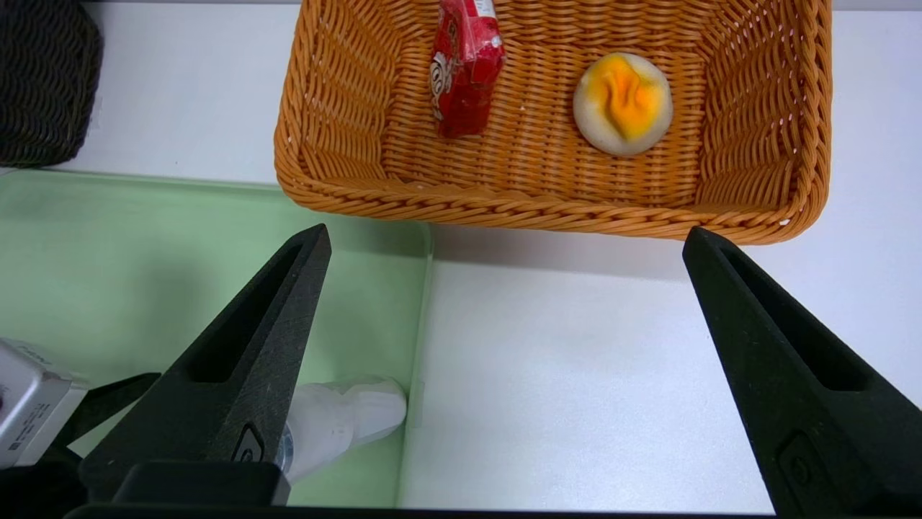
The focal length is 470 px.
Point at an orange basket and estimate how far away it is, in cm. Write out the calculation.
Pixel: (547, 209)
Opposite edges: (277, 122), (831, 122)
Apparent span = 831 - 277 = 554 px
Physical span: about 29.6 cm
Depth = focal length * physical span / apparent span = 470 * 29.6 / 554 = 25.1 cm
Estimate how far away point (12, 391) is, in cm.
17.5
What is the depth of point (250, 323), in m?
0.087
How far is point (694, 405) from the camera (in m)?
0.297
